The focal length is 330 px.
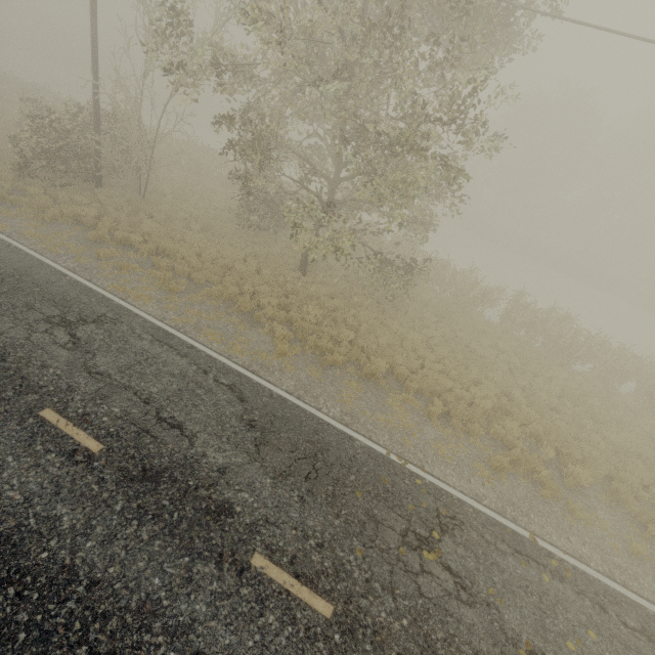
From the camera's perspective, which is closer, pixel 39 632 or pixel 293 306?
pixel 39 632

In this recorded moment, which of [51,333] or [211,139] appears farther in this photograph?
[211,139]

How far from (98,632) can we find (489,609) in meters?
6.25

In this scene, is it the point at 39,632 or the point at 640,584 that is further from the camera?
the point at 640,584

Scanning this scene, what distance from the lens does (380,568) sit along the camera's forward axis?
593 centimetres

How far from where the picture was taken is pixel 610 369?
15820mm

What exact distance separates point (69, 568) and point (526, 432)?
39.7 ft

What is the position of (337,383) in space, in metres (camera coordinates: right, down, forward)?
(0.30, 1.72, 10.08)

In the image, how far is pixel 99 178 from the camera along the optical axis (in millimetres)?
16188

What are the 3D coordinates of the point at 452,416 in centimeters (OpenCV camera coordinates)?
(393, 277, 1026)

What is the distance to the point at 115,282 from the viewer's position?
10.9m

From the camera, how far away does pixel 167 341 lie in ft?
30.0

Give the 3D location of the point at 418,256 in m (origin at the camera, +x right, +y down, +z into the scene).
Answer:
(5.58, -4.38, 20.17)

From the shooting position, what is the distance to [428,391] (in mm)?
10750

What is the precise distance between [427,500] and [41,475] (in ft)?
24.6

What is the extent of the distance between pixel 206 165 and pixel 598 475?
27.5 meters

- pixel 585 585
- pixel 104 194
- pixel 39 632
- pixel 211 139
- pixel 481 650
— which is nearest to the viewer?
pixel 39 632

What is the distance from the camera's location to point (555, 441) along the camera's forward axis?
10352mm

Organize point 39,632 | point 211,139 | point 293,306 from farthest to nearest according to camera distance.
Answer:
1. point 211,139
2. point 293,306
3. point 39,632

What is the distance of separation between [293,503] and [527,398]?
10132 millimetres
